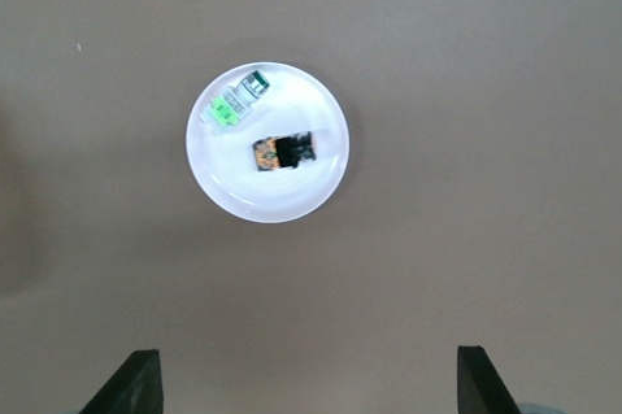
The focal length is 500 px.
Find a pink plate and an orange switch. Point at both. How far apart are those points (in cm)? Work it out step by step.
Pink plate: pixel (218, 186), depth ≈ 59.0 cm
Orange switch: pixel (282, 151), depth ≈ 56.0 cm
Offset in the image plane ≈ 8.8 cm
Depth offset = 59.0 - 56.0 = 3.0 cm
Straight-line distance = sqrt(offset in the image plane^2 + depth offset^2) = sqrt(8.8^2 + 3.0^2) = 9.3 cm
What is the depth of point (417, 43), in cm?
56.3
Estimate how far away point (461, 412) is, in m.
0.14
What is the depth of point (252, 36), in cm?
56.2
